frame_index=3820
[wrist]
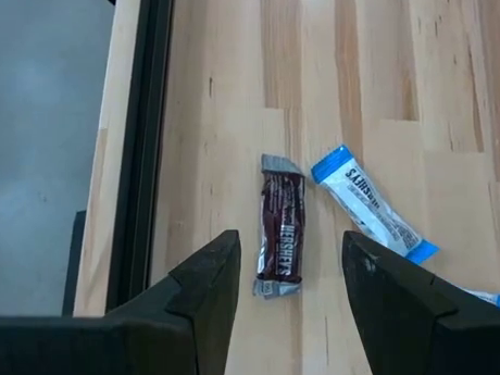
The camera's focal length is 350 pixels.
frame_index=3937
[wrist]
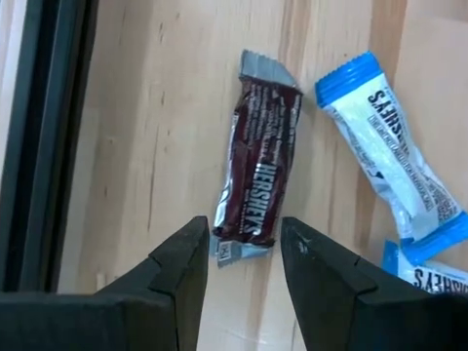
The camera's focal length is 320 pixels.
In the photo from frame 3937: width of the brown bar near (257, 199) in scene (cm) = 2.8
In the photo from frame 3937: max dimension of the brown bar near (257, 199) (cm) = 8.7
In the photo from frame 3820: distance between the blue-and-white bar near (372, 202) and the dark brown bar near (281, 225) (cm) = 5.9
